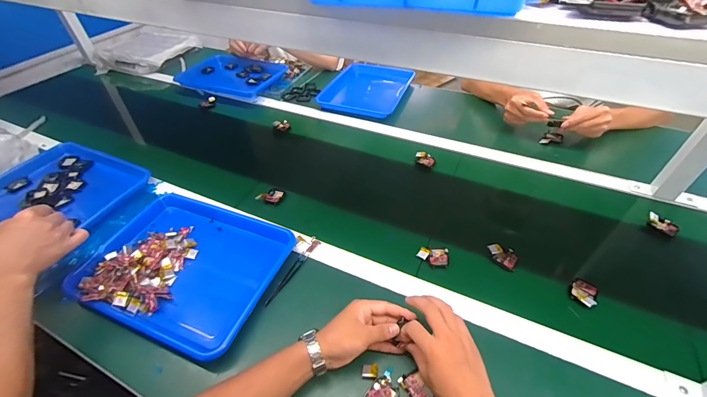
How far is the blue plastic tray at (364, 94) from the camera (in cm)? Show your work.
Edges: (314, 100), (413, 71)
Actual span across the view: about 34.6 cm
Apparent span = sqrt((413 - 314)^2 + (100 - 71)^2) = 103 px
Focal length: about 320 px
Distance = focal length * actual span / apparent span = 320 * 34.6 / 103 = 107.5 cm
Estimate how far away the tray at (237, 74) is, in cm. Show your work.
Edges: (173, 79), (287, 67)
Actual span across the view: about 41.5 cm
Apparent span = sqrt((287 - 173)^2 + (79 - 67)^2) = 115 px
Distance = focal length * actual span / apparent span = 320 * 41.5 / 115 = 115.5 cm
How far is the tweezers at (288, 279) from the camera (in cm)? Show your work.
Edges: (305, 253), (265, 306)
Actual span across the view: about 11.9 cm
Apparent span = sqrt((305 - 265)^2 + (306 - 253)^2) = 66 px
Distance = focal length * actual span / apparent span = 320 * 11.9 / 66 = 57.7 cm
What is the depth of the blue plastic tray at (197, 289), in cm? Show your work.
Edges: (102, 245), (247, 318)
Actual span across the view: about 30.2 cm
Apparent span = sqrt((247 - 102)^2 + (318 - 245)^2) = 162 px
Distance = focal length * actual span / apparent span = 320 * 30.2 / 162 = 59.7 cm
